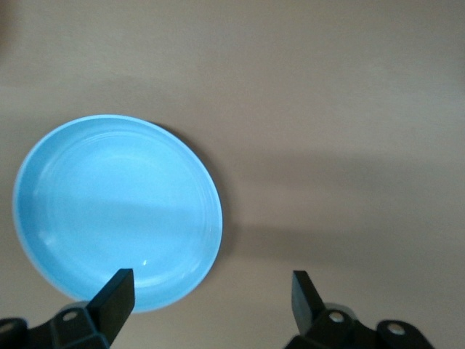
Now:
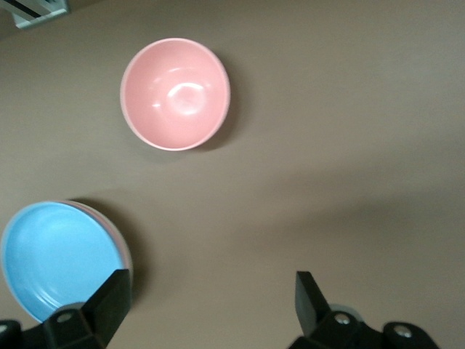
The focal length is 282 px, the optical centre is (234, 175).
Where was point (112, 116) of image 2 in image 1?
out of view
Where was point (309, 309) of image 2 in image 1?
on the gripper
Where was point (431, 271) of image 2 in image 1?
[174, 323]
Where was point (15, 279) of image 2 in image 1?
out of view
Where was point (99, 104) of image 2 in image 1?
out of view
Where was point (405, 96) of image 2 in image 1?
[212, 110]
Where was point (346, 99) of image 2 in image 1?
[137, 83]
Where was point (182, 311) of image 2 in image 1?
out of view
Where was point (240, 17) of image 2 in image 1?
out of view
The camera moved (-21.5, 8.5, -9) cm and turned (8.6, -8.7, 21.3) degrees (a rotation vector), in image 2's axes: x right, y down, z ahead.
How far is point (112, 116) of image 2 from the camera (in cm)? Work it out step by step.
Match in image 1: out of view, so can't triangulate
Depth ≈ 40.9 cm
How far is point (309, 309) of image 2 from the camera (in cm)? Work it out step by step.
Match in image 1: it moves with the camera, so can't triangulate
Depth ≈ 12.0 cm
